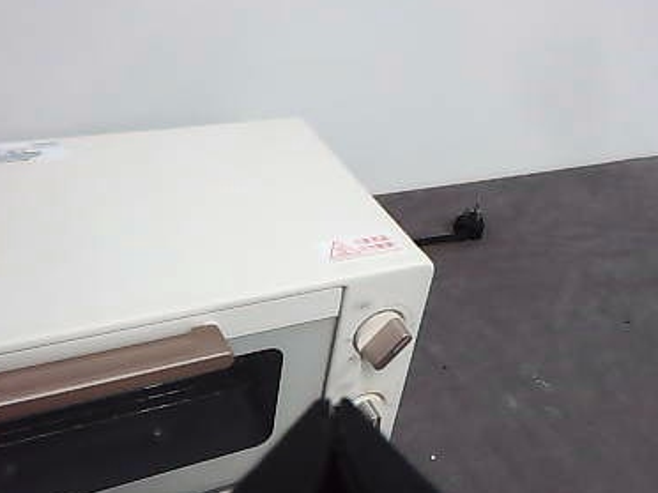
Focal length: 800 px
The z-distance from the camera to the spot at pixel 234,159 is 567 mm.
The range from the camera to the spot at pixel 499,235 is 924 mm.
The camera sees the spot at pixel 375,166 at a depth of 941 mm.
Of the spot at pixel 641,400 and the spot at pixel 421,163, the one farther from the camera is the spot at pixel 421,163.
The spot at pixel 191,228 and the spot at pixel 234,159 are 97 mm apart.
